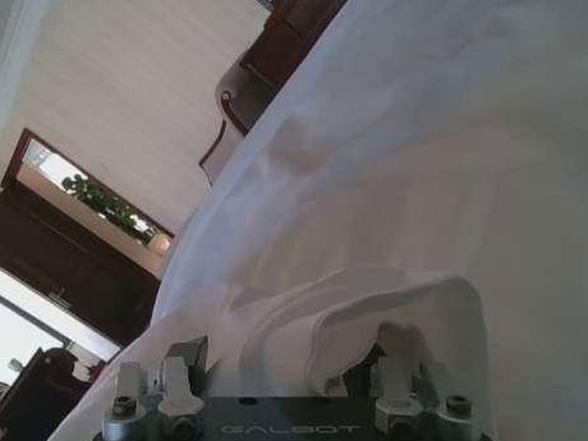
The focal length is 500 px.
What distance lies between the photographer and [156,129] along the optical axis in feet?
13.786

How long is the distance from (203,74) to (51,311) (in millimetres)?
2813

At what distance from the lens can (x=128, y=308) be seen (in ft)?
16.812

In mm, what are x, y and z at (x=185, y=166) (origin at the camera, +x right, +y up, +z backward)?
(-957, 473, -4377)

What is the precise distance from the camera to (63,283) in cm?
484.2

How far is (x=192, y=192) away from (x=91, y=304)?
1.639 m

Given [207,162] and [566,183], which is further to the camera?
[207,162]

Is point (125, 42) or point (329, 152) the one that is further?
point (125, 42)

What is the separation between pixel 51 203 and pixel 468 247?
551.5cm

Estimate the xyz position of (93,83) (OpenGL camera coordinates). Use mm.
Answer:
(-1657, 1135, -4044)

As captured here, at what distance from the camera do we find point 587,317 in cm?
22.5

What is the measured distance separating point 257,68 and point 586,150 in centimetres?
307.8

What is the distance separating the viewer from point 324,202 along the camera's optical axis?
425 millimetres

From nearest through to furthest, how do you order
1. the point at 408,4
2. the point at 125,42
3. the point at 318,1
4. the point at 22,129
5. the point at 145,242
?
the point at 408,4 → the point at 318,1 → the point at 125,42 → the point at 22,129 → the point at 145,242

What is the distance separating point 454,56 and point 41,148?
5045mm

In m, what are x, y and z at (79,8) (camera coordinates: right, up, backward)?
(-1.613, 1.602, -3.677)

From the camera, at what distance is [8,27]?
375.0 centimetres

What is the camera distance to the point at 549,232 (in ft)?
0.869

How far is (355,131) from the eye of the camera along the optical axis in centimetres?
46.9

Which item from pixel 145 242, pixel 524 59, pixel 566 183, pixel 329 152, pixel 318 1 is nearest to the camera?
pixel 566 183

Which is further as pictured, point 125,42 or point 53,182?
point 53,182

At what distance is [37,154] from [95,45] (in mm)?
1546

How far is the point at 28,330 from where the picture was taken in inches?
188.50
